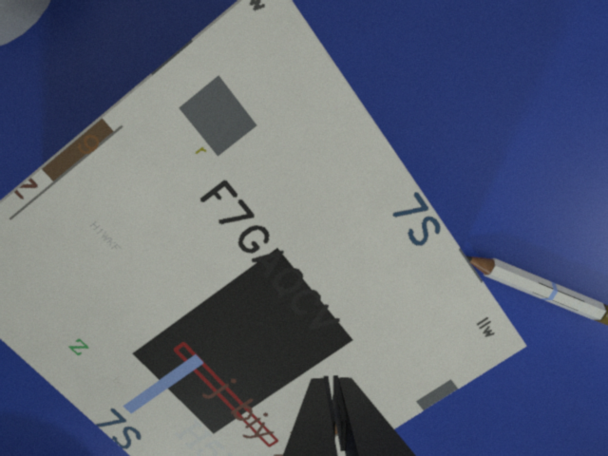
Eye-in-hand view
What depth does the camera see the point at 509,190 at? Reply in plain English. -> Seen from the camera, the point at 509,190 lies at a depth of 0.207 meters.
What's the range from the camera to the box @ 237,254? Reply in plain English. -> The camera is separated from the box @ 237,254 by 0.137 meters.
i need the depth for the point at 284,319
Reply in plain English. -> The point at 284,319 is at a depth of 0.144 meters.
What is the depth value of the point at 14,247? Reply in plain English. -> Relative to the camera, the point at 14,247 sits at a depth of 0.133 meters.
Range to the pencil @ 541,288? Reply in plain English. -> The z-distance from the camera to the pencil @ 541,288 is 0.212 meters.
please estimate depth for the point at 63,33
Reply in plain English. -> The point at 63,33 appears at a camera distance of 0.180 meters.
distance the box @ 237,254 and the pencil @ 541,288
Reply in plain English. -> A string stretched from the box @ 237,254 to the pencil @ 541,288 would measure 0.156 meters.
What is the depth value of the point at 307,218? Reply in plain English. -> The point at 307,218 sits 0.134 meters from the camera.
